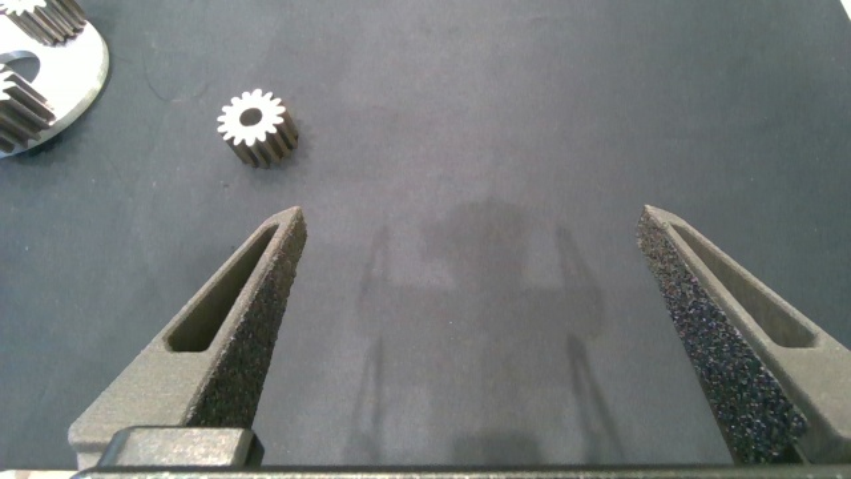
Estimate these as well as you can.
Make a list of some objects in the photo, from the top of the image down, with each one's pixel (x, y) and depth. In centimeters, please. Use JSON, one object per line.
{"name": "round metal plate", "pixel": [71, 76], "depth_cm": 31.3}
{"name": "small metal gear", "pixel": [255, 125], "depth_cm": 25.9}

